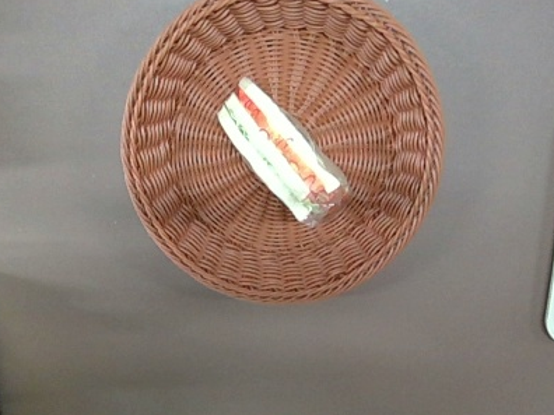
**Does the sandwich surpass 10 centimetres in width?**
no

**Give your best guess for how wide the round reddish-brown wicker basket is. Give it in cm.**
29.3

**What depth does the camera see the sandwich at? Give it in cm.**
44.9

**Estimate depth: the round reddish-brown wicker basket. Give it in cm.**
56.0

